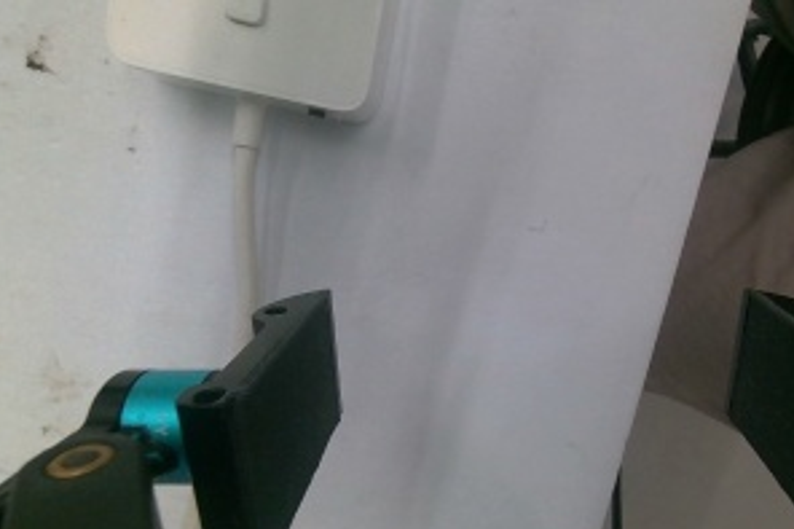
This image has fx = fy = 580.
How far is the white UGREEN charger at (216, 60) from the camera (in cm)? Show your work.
Physical size ≈ 8.4 cm
Endpoints: (122, 60), (382, 60)
Size in the image = 382 − 122 = 260 px
Depth = focal length × physical size / size in the image = 580 × 8.4 / 260 = 18.7 cm
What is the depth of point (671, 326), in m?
0.402
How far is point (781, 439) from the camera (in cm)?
9.8
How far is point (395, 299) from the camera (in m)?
0.238
